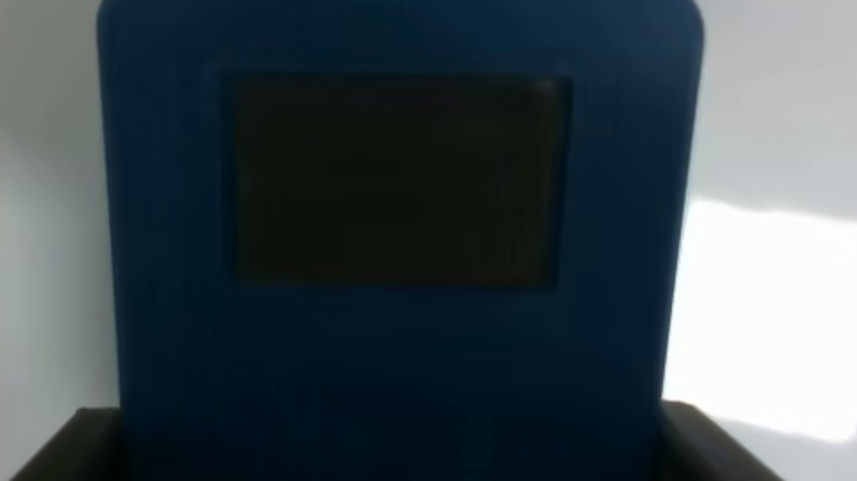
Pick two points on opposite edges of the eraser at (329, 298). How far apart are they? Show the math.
Actual size ≈ 5.4 cm
Edge pixels: (115, 298), (670, 298)
Apparent size = 670 − 115 = 555 px
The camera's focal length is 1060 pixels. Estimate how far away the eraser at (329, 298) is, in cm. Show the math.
Distance = focal length × actual size / apparent size = 1060 × 5.4 / 555 = 10.3 cm
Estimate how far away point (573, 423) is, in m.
0.106
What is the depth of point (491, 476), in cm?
10.7
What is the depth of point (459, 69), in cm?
9.7
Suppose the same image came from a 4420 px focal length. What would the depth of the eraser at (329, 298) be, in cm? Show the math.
Distance = focal length × actual size / apparent size = 4420 × 5.4 / 555 = 43.0 cm
